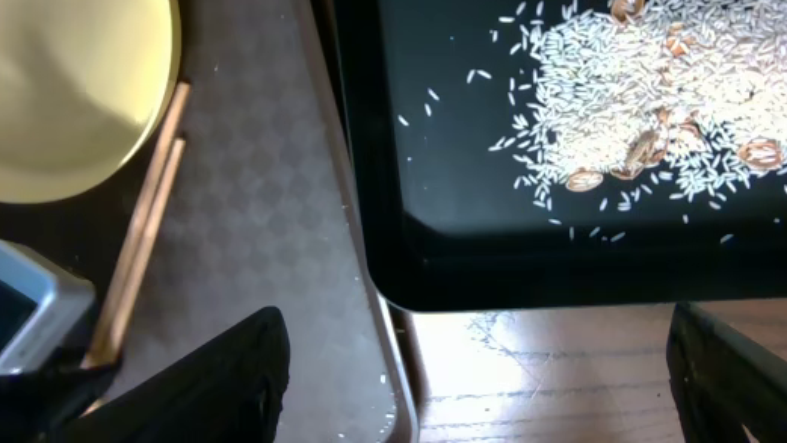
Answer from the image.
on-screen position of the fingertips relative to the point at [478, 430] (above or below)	above
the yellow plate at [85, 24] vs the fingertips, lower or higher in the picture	higher
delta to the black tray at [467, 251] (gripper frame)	0.1 cm to the left; 7.5 cm down; 14.5 cm forward
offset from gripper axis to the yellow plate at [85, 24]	19.8 cm to the left; 3.5 cm up
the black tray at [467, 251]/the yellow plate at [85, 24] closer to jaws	black tray
